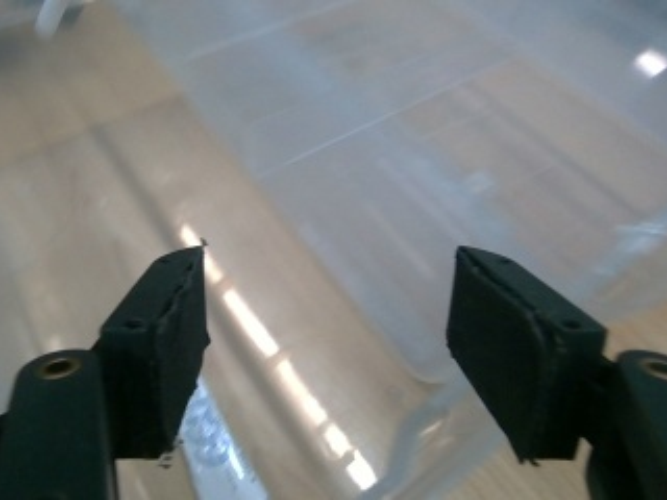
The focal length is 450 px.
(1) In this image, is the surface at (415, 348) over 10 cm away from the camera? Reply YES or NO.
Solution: YES
